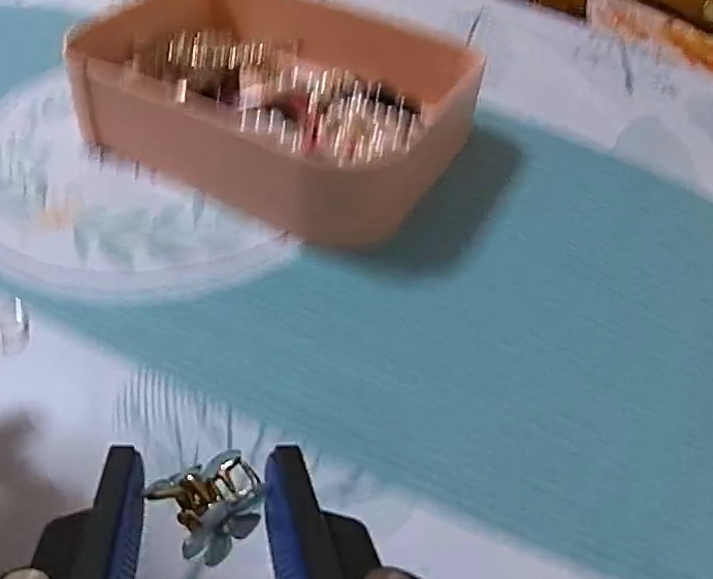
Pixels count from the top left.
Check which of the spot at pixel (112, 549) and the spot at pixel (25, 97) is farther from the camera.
the spot at pixel (25, 97)
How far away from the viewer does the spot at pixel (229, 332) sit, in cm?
22.0 centimetres
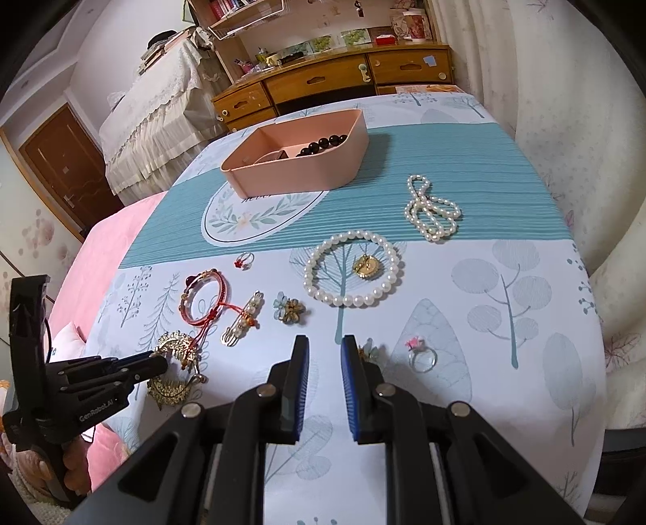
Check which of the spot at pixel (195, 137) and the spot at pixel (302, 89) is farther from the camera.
the spot at pixel (195, 137)
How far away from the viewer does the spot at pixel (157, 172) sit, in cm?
134.6 centimetres
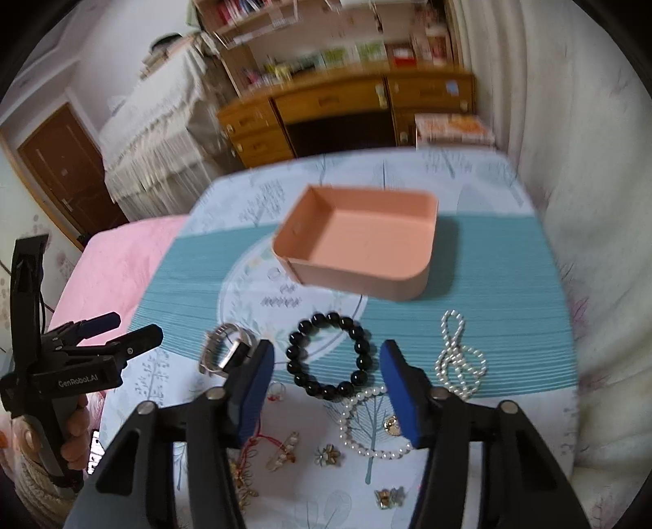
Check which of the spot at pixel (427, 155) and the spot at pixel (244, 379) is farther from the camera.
the spot at pixel (427, 155)
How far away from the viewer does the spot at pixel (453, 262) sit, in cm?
26.2 centimetres
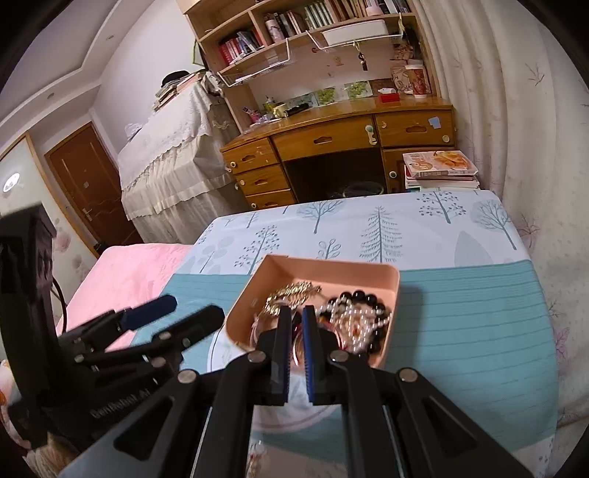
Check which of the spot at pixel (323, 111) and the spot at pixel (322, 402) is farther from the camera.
the spot at pixel (323, 111)
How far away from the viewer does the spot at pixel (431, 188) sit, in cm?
62.4 centimetres
